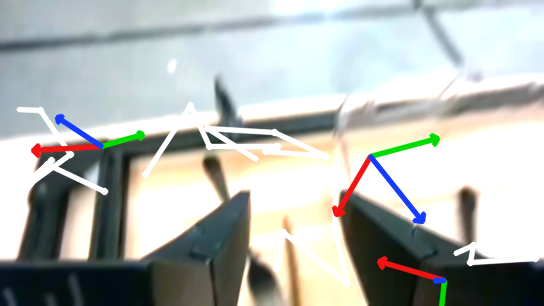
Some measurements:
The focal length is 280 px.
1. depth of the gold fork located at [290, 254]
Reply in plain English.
The gold fork located at [290, 254] is at a depth of 0.243 meters.
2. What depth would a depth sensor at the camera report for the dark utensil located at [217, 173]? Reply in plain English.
Relative to the camera, the dark utensil located at [217, 173] sits at a depth of 0.276 meters.
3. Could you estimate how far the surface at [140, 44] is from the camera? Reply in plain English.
In camera coordinates, the surface at [140, 44] has a depth of 1.402 meters.
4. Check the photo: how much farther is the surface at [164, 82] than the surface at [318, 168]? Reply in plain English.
The surface at [164, 82] sits deeper in the scene than the surface at [318, 168], by 1.017 meters.
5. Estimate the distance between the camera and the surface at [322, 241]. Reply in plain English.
Along the camera's viewing axis, the surface at [322, 241] is 0.249 meters out.
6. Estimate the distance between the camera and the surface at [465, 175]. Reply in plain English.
In camera coordinates, the surface at [465, 175] has a depth of 0.283 meters.
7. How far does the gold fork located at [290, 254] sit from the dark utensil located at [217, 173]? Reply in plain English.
The direct distance between the dark utensil located at [217, 173] and the gold fork located at [290, 254] works out to 0.105 meters.
